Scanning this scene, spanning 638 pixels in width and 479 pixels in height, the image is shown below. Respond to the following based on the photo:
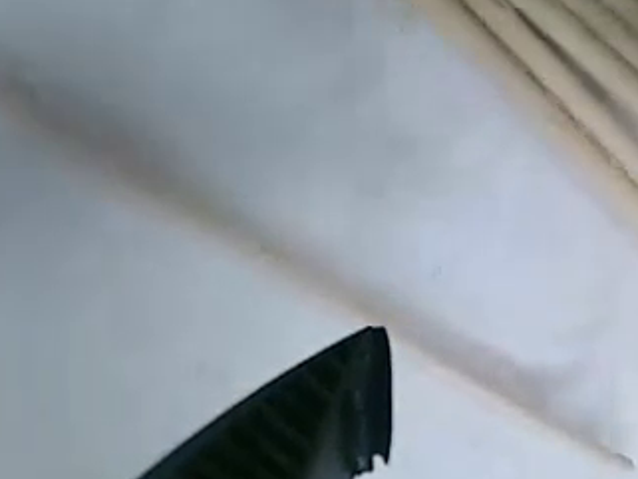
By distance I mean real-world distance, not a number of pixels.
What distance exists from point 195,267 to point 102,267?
1.8 cm

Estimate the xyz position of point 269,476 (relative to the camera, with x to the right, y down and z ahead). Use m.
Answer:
(-0.005, 0.026, 0.102)

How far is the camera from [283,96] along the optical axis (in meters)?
0.166

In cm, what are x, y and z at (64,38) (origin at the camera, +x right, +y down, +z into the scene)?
(-4.5, -3.6, 16.7)

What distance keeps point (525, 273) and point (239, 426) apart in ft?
0.266

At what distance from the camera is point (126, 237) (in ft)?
0.580

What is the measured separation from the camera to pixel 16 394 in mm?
189

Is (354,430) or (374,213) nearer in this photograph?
(354,430)

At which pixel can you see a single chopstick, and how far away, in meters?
(181, 209), 0.174 meters

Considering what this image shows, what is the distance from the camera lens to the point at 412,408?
0.183 m

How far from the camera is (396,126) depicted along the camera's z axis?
16.6 cm

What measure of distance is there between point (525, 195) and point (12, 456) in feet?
0.381

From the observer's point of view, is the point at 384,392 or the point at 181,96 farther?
the point at 181,96

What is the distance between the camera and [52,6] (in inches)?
6.51

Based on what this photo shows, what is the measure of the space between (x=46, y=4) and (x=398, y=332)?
0.289 feet

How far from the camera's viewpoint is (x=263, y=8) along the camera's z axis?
16.2 cm

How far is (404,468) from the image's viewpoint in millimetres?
187

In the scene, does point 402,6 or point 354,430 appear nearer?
point 354,430
